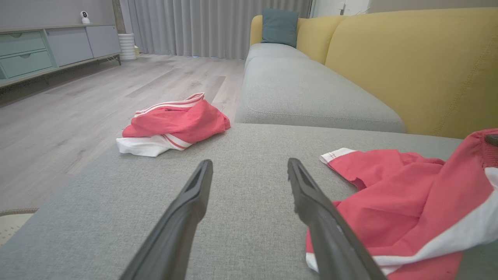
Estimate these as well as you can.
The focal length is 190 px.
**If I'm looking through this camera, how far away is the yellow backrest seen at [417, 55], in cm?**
roughly 62.5 cm

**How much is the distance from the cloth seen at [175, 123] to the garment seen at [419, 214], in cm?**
roughly 34.0 cm

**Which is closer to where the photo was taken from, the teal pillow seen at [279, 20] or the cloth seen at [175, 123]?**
the cloth

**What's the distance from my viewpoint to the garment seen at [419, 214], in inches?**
roughly 7.3 in

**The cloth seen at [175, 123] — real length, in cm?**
roughly 19.5 cm

